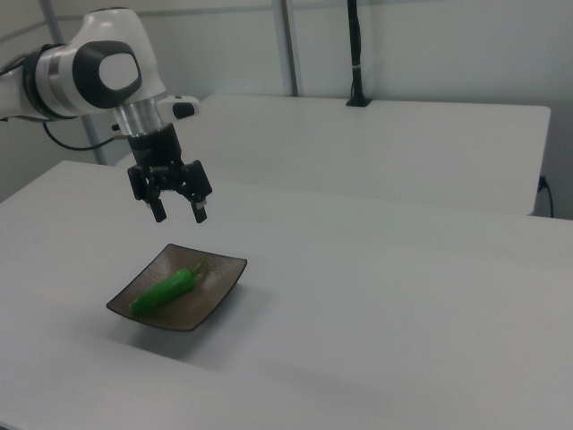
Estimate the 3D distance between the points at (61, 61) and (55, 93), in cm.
4.4
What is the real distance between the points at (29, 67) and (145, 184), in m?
0.27
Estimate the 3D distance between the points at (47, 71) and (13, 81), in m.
0.06
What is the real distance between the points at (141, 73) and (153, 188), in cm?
19.6
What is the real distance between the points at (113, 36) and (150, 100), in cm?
10.4
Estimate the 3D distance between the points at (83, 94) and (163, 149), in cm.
16.4
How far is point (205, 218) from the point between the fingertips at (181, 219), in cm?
5.0
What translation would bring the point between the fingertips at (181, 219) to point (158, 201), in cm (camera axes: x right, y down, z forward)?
-4.2, -3.3, 1.4
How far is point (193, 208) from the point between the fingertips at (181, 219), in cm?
5.6
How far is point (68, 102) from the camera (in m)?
0.73
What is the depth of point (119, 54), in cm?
73.8
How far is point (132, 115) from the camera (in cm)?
81.4
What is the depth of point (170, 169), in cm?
87.3
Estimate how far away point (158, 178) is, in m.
0.90
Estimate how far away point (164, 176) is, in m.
0.88
